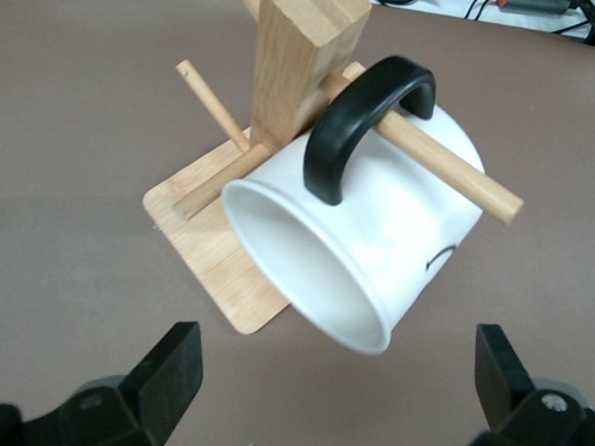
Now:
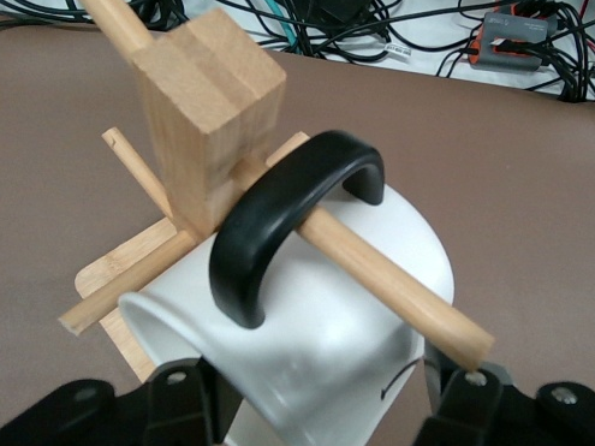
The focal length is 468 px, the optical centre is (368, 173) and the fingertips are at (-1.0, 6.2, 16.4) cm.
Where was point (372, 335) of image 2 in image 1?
[425, 213]
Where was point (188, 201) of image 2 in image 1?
[276, 112]
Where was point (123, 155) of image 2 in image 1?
[194, 85]
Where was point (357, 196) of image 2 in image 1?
[412, 112]
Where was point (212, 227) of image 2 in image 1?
[293, 134]
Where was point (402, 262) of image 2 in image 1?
[454, 151]
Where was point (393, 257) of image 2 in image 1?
[448, 147]
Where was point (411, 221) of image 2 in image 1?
[455, 132]
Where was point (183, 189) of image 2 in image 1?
[275, 101]
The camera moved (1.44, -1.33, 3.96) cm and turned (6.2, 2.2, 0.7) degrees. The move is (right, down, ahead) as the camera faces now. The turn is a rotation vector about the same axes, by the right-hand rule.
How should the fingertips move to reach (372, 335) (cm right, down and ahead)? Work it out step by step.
Same point in image 1: (425, 213)
Lens distortion: small
Corrected for the turn = (425, 213) rotated by (-6.2, -2.2, -0.7) degrees = (408, 264)
Parallax in y = 264 − 335 = -71 px
Pixels from centre = 264 − 173 = 91 px
Depth = (focal length × move down − pixels from centre × move ahead) ÷ parallax = (468 × (-1.33) − 91 × 3.96) ÷ (-71) = (-622.44 − 360.36) ÷ (-71) = -982.8 ÷ (-71) = 13.8 cm
Right of the camera = (x − centre x) × depth ÷ focal length = (372 − 368) × 13.8 ÷ 468 = 0.1 cm
Down from the camera = (y − centre y) × depth ÷ focal length = (335 − 173) × 13.8 ÷ 468 = 4.8 cm
From the fingertips = (right, down, depth) − fingertips = (0.1, 4.8, 13.8) − (-1.0, 6.2, 16.4) = (1.1, -1.4, -2.6) cm
Would the fingertips close on that exact spot? maybe
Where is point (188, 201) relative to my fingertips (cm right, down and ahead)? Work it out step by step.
Same point in image 1: (276, 112)
Lens distortion: small
Corrected for the turn = (276, 112) rotated by (-6.2, -2.2, -0.7) degrees = (258, 164)
Parallax in x = 258 − 188 = 70 px
Pixels from centre = 258 − 368 = -110 px
Depth = (focal length × move right − pixels from centre × move ahead) ÷ parallax = (468 × 1.44 − (-110) × 3.96) ÷ 70 = (673.92 − (-435.6)) ÷ 70 = 1109.52 ÷ 70 = 15.9 cm
Right of the camera = (x − centre x) × depth ÷ focal length = (188 − 368) × 15.9 ÷ 468 = -6.1 cm
Down from the camera = (y − centre y) × depth ÷ focal length = (201 − 173) × 15.9 ÷ 468 = 1.0 cm
From the fingertips = (right, down, depth) − fingertips = (-6.1, 1.0, 15.9) − (-1.0, 6.2, 16.4) = (-5.1, -5.2, -0.5) cm
Would the fingertips close on that exact spot? no
